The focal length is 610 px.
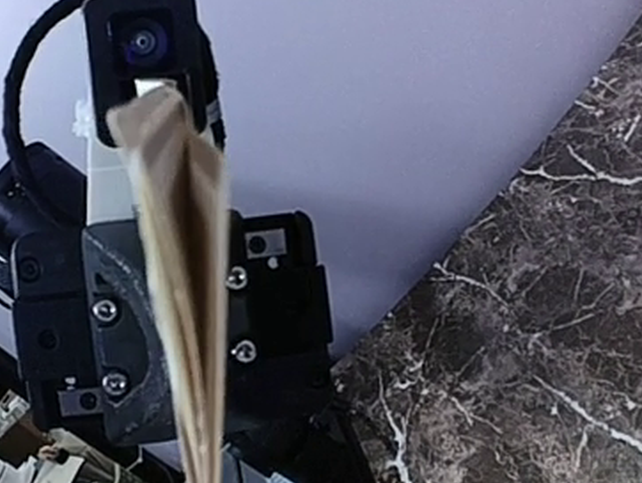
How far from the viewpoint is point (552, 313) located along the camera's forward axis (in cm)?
55.1

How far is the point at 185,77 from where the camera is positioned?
0.595 ft

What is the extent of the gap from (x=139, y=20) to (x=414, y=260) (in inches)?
26.20

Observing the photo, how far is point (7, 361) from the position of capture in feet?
2.35

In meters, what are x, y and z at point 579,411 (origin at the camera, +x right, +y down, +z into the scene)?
(0.213, 0.136, 0.456)

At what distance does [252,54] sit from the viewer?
0.68 metres

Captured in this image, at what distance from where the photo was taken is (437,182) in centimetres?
78.1

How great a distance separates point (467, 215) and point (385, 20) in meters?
0.28

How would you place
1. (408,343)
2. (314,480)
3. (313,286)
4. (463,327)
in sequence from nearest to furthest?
1. (313,286)
2. (314,480)
3. (463,327)
4. (408,343)

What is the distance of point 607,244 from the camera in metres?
0.55

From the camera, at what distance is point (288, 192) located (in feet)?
2.42

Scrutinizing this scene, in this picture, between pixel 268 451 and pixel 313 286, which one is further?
pixel 268 451

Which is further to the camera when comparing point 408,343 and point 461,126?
point 461,126

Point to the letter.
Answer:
(188, 311)

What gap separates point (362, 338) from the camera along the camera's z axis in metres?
0.77

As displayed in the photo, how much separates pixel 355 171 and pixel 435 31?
0.666 feet

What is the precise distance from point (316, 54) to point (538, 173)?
0.990 feet

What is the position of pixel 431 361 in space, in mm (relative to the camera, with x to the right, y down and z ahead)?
(121, 127, 641)
